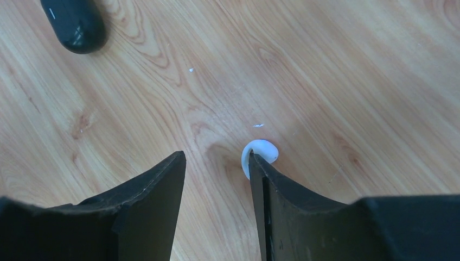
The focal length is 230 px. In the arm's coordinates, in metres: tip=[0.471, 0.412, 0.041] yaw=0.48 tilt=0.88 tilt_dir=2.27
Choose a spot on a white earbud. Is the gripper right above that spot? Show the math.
White earbud: pixel (262, 147)
Going straight down, the gripper lands at: (226, 153)
Offset right in the picture ~ 0.026 m
Offset up in the picture ~ 0.004 m
Picture right, in the arm's axes = (cos(yaw), sin(yaw)) = (cos(0.48), sin(0.48)) = (0.887, 0.462)
Picture up, in the arm's axes = (-sin(yaw), cos(yaw)) = (-0.462, 0.887)
Move = offset right * picture right + offset up * picture up = 0.026 * (0.887, 0.462) + 0.004 * (-0.462, 0.887) = (0.021, 0.016) m
Target = tip + move = (0.471, 0.412) + (0.021, 0.016) = (0.492, 0.428) m
Length of the move = sqrt(0.021**2 + 0.016**2) = 0.026 m
Lined up (within 0.02 m)? 0.026 >= 0.02, so no
